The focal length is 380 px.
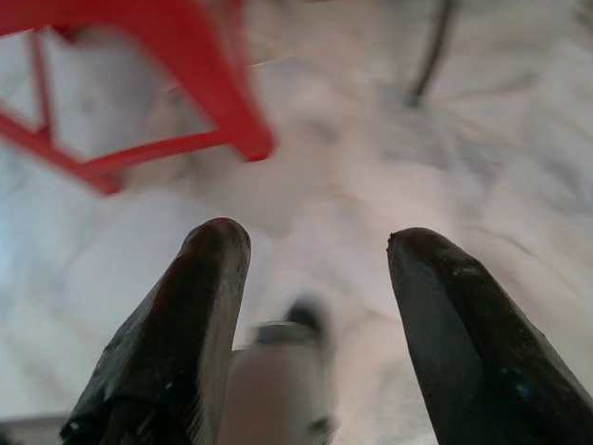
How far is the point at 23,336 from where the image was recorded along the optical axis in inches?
25.76

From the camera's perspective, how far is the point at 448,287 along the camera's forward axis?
0.224 ft

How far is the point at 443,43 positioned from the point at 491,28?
0.818 feet

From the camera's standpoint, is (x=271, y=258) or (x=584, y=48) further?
(x=584, y=48)

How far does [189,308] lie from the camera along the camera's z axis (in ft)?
0.207

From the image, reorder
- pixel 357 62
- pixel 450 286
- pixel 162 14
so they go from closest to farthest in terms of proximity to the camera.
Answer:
pixel 450 286 < pixel 162 14 < pixel 357 62

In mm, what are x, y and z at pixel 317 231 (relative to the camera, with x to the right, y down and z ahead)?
(35, 16, 638)

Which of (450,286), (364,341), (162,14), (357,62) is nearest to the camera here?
(450,286)

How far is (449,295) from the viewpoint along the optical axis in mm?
67

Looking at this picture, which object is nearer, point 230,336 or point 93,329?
point 230,336

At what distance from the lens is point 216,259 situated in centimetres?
7.6

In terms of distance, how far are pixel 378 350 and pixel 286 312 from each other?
0.157m

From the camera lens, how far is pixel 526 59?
75.7cm

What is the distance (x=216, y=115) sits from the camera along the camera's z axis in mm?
474

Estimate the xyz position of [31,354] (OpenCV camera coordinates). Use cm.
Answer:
(-45.4, 22.7, 65.0)

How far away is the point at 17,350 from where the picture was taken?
652 millimetres

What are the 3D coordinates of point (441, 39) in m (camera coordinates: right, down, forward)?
(0.231, -0.292, 0.601)

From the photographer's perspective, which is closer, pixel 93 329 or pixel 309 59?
pixel 93 329

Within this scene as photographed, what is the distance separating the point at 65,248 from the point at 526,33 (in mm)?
984

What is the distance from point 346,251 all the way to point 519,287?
11.49 inches

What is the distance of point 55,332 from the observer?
652 millimetres

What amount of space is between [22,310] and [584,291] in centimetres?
95.2

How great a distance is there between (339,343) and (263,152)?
0.342 meters
